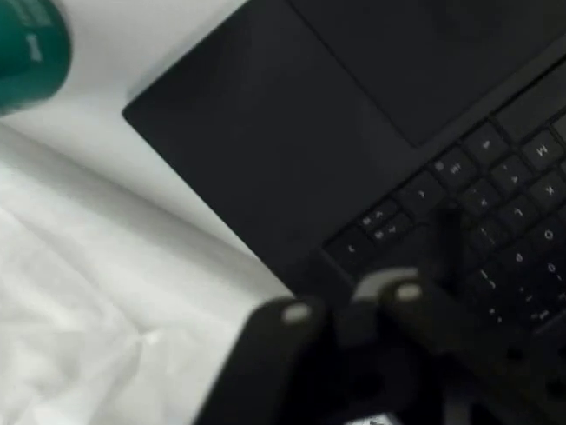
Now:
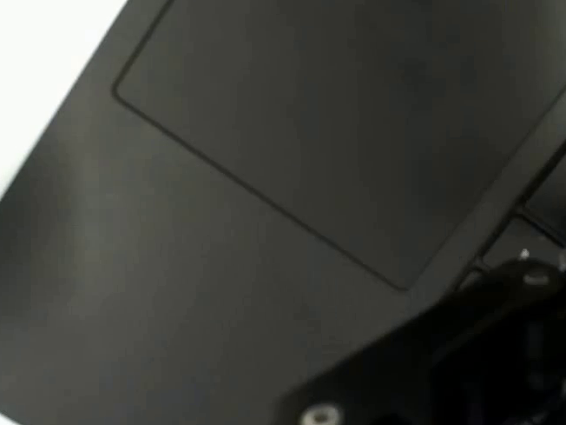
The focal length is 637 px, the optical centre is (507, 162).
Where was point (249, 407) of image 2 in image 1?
[308, 193]
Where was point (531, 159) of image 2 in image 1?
[503, 91]
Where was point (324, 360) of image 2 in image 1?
[358, 176]
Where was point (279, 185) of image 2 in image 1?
[361, 70]
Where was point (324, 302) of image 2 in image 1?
[367, 143]
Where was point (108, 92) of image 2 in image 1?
out of view
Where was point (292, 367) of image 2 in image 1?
[339, 175]
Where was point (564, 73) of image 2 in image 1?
[533, 48]
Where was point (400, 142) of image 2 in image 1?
[434, 63]
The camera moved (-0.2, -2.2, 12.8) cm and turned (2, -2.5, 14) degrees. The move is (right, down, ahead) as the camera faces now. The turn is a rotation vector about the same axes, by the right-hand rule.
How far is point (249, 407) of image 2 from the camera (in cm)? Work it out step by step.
Same point in image 1: (308, 193)
Lens distortion: small
Without the rotation = (308, 193) rotated by (-2, 2.5, -14) degrees = (353, 258)
Shift in y = 258 − 407 = -149 px
Pixels from centre = 258 − 162 = 96 px
Depth = (focal length × move down − pixels from centre × move ahead) ÷ shift = (637 × (-2.2) − 96 × 12.8) ÷ (-149) = (-1401.4 − 1228.8) ÷ (-149) = -2630.2 ÷ (-149) = 17.7 cm
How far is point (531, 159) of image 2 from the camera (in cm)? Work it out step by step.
Same point in image 1: (503, 91)
Lens distortion: small
Without the rotation = (503, 91) rotated by (-2, 2.5, -14) degrees = (516, 113)
Shift in y = 113 − 159 = -46 px
Pixels from centre = 113 − 162 = -49 px
Depth = (focal length × move down − pixels from centre × move ahead) ÷ shift = (637 × (-2.2) − (-49) × 12.8) ÷ (-46) = (-1401.4 − (-627.2)) ÷ (-46) = -774.2 ÷ (-46) = 16.8 cm
